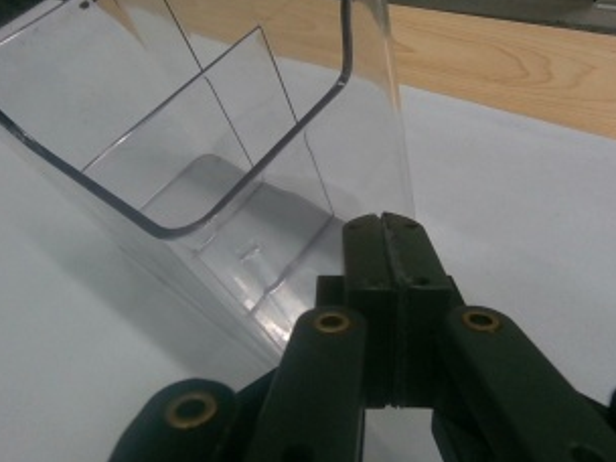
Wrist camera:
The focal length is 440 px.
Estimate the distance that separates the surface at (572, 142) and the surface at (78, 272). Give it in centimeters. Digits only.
20.9

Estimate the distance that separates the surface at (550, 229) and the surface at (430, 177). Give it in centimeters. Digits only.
4.9

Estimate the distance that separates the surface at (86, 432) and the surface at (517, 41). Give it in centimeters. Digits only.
27.4

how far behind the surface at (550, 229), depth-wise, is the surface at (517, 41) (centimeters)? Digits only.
9.6

